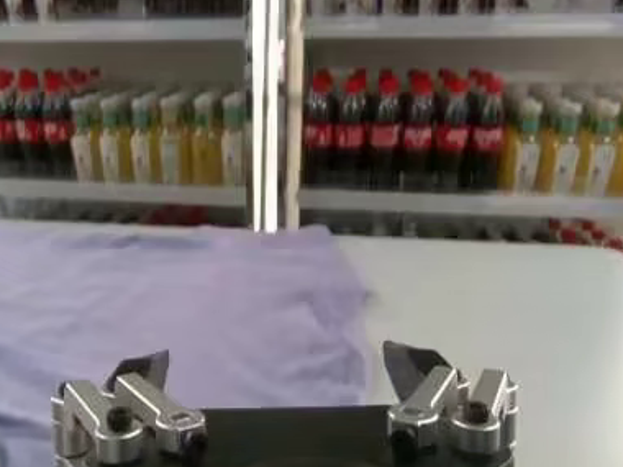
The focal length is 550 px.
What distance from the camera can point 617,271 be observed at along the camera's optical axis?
0.446m

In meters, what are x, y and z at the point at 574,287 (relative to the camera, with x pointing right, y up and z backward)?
(0.194, -0.040, -0.419)

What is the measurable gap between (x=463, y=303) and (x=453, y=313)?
15mm

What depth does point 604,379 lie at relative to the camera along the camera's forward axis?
12.82 inches

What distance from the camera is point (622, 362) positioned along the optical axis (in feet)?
1.117

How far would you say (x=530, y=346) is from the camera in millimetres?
351

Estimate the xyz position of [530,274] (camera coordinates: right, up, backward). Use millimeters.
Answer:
(168, -32, -435)

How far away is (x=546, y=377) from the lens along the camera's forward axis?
1.065 ft

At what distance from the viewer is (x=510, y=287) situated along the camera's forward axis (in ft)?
1.361

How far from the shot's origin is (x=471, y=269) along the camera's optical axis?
43.9cm

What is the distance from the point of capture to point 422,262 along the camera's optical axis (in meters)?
0.446

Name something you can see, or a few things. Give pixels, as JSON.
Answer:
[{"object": "shirt", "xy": [50, 320]}]
